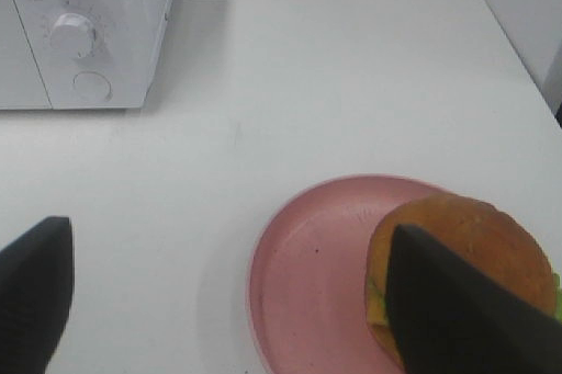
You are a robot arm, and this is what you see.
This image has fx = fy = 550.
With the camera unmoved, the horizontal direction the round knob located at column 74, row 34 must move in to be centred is right.
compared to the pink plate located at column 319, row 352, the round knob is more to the left in this shot.
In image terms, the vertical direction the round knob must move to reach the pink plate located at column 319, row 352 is down.
